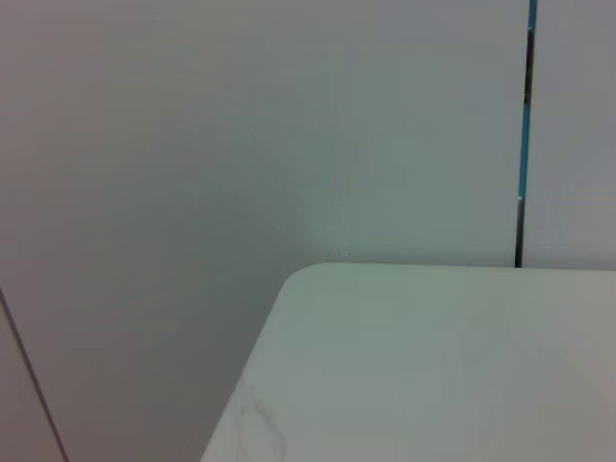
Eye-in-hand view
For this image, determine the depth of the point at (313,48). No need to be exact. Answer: about 0.42 m
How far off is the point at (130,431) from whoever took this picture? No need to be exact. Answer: about 0.62 m
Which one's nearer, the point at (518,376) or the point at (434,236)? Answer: the point at (518,376)
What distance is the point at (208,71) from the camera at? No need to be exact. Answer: about 0.44 m
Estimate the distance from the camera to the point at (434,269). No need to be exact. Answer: about 0.45 m
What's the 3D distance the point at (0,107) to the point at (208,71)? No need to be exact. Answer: about 0.16 m
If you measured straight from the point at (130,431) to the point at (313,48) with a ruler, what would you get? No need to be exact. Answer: about 0.39 m
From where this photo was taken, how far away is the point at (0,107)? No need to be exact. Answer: about 0.49 m
